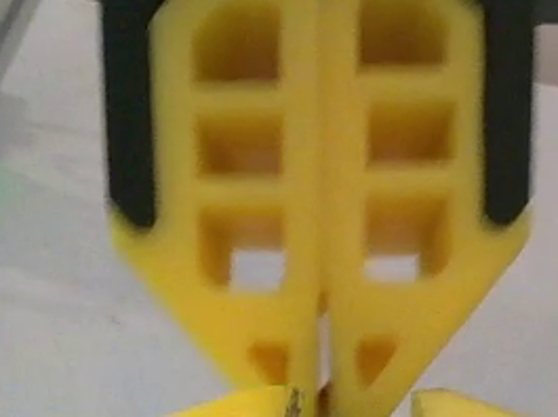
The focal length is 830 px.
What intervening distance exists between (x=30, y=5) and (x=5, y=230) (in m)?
0.246

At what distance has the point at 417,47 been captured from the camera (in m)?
0.100

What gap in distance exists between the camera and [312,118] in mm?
94

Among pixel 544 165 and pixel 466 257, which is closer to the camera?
pixel 466 257

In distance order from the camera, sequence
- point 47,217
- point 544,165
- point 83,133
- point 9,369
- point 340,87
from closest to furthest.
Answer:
point 340,87, point 9,369, point 47,217, point 83,133, point 544,165

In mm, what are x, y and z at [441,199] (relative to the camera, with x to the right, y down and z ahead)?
(19, -1, 96)

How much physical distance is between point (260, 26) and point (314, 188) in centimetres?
2.0

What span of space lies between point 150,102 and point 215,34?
0.011 m

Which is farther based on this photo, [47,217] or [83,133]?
[83,133]

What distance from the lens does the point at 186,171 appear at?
97mm

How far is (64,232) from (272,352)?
0.362 m

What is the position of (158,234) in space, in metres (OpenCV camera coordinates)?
(-0.014, 0.003, 0.098)

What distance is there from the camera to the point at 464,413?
84 mm

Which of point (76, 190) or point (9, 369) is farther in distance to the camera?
point (76, 190)

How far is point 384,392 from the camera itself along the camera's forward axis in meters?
0.100

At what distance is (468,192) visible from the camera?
0.096 meters

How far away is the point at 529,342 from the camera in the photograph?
0.456 m

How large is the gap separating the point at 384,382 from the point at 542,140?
1.869ft

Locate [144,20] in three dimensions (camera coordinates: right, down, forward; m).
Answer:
(-0.015, -0.022, 0.095)

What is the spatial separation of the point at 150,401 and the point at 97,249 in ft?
0.322

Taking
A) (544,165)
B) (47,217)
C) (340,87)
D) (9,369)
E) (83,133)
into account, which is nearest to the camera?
(340,87)

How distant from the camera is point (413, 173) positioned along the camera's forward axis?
0.313 feet

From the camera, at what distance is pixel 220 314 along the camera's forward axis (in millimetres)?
99
